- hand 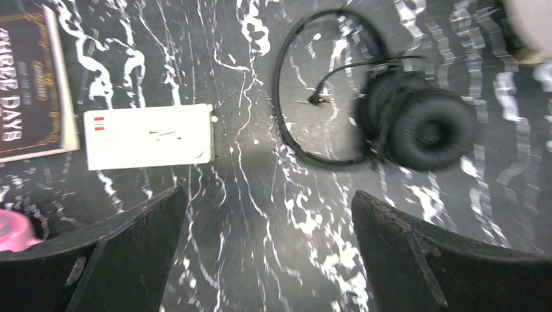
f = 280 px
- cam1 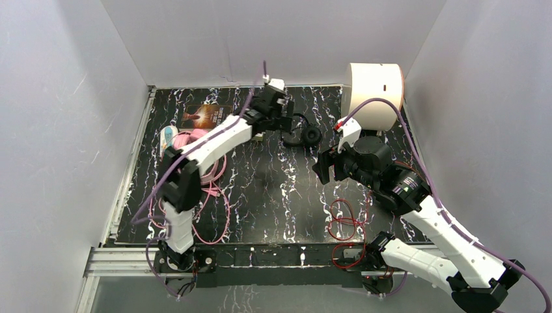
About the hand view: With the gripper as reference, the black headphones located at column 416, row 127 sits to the right.
